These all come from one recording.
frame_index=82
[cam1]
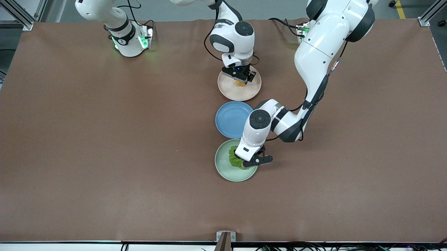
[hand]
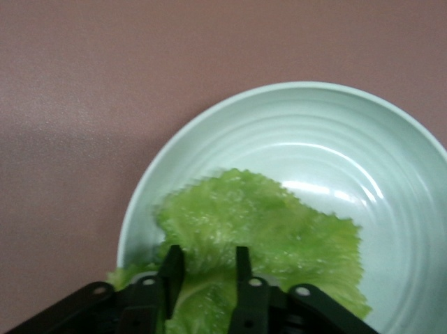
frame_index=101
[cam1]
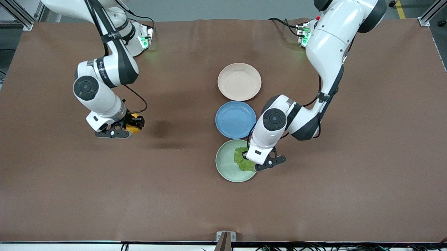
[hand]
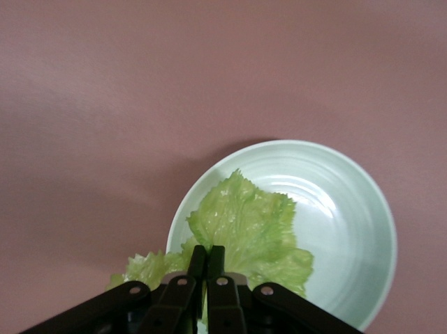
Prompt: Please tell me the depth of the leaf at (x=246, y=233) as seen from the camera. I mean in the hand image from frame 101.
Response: Approximately 18.3 centimetres.

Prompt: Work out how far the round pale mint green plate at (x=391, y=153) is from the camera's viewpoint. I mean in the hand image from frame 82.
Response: Approximately 15.8 centimetres.

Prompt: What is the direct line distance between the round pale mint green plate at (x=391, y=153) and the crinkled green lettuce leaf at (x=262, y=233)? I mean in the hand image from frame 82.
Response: Approximately 9.0 centimetres.

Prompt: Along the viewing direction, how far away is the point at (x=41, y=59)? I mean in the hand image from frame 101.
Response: Approximately 21.8 centimetres.

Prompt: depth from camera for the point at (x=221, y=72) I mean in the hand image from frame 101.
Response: Approximately 23.3 centimetres.

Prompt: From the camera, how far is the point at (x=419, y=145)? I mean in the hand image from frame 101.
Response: Approximately 25.6 centimetres.

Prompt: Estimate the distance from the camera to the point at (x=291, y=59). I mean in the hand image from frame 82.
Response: Approximately 16.8 centimetres.

